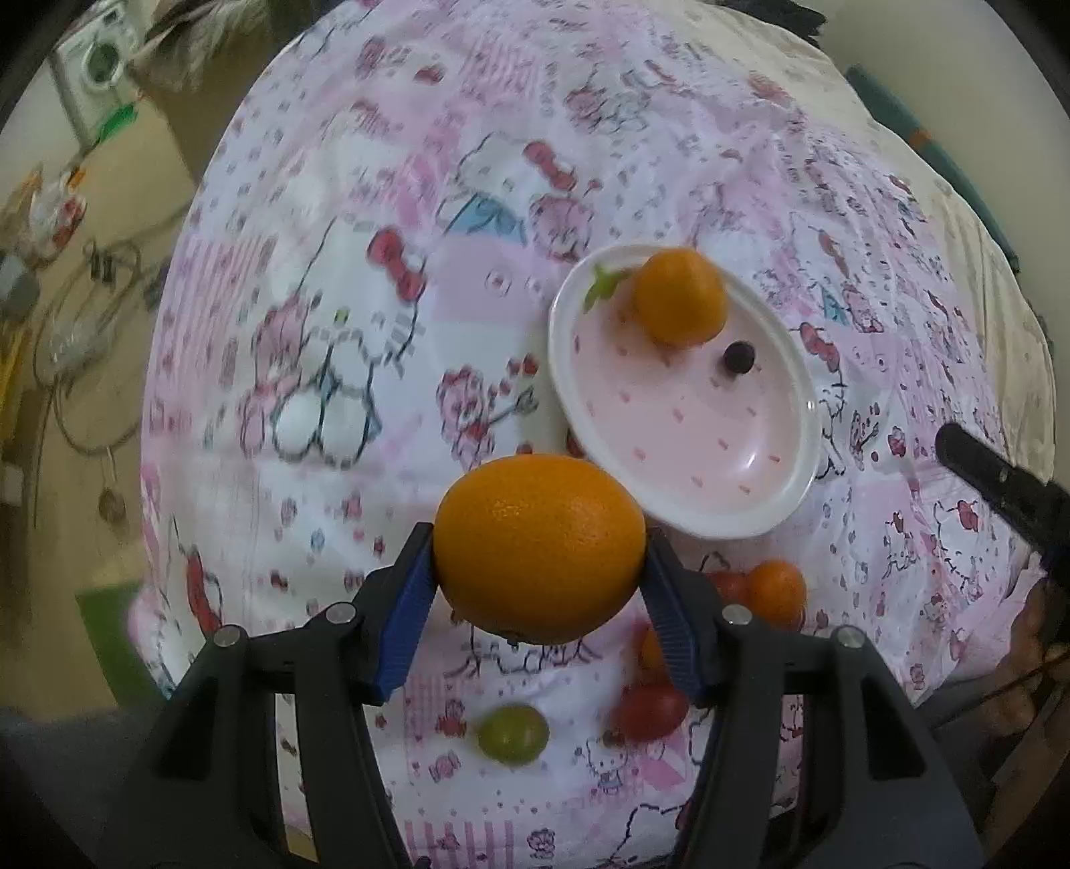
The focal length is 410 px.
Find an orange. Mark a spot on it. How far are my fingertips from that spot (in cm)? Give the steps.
Where the fingertips would meet: at (536, 536), depth ≈ 13.1 cm
Orange: at (540, 541), depth ≈ 9.4 cm
Ahead = object depth - fingertip depth = 9.4 - 13.1 = -3.7 cm
Right of the fingertips ≈ 0.1 cm
Down from the fingertips ≈ -0.8 cm
Straight-line distance = √(ahead² + right² + down²) = √((-3.7)² + 0.1² + (-0.8)²) = 3.8 cm
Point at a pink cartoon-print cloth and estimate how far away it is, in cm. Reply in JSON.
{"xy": [402, 191], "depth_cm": 21.6}
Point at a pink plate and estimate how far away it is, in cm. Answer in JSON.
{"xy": [715, 454], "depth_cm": 23.8}
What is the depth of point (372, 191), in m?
0.203
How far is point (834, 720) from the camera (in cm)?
4.5
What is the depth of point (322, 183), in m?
0.204
